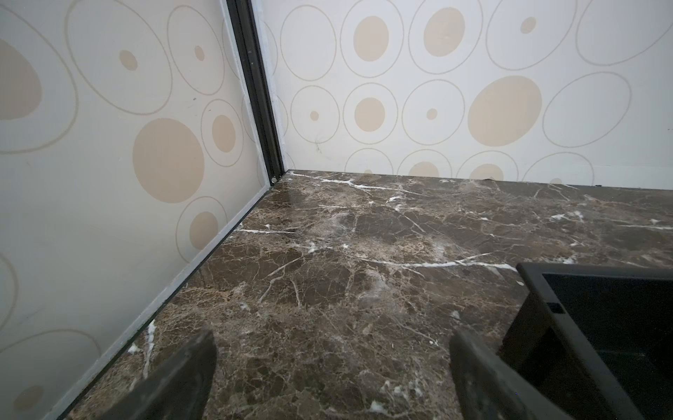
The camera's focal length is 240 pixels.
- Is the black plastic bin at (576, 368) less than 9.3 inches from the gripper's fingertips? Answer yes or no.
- yes
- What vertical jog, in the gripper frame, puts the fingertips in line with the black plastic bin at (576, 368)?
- down by 1.5 inches
